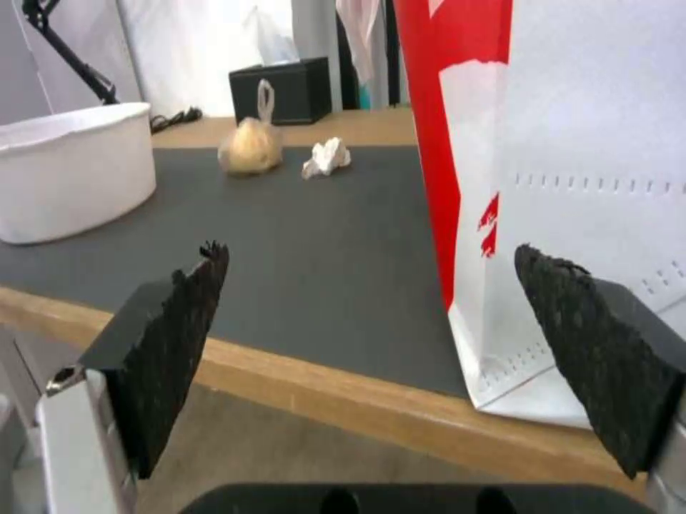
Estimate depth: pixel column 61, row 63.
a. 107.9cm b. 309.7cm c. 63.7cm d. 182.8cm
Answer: a
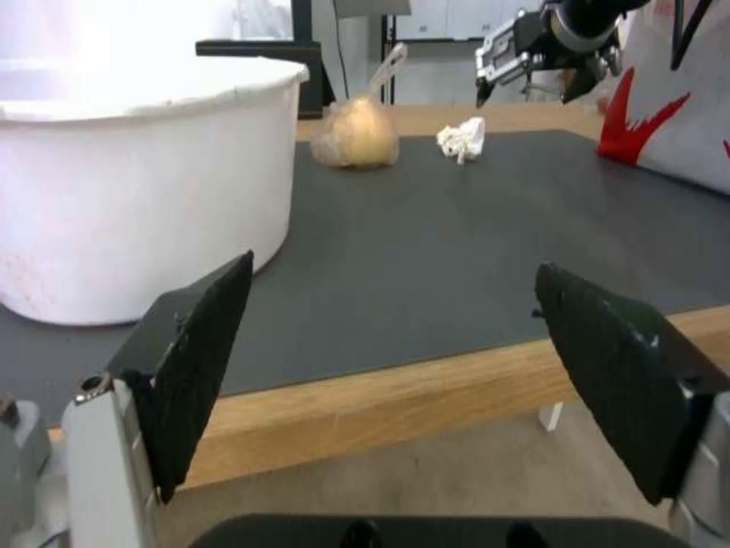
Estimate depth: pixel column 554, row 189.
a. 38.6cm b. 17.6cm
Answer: a
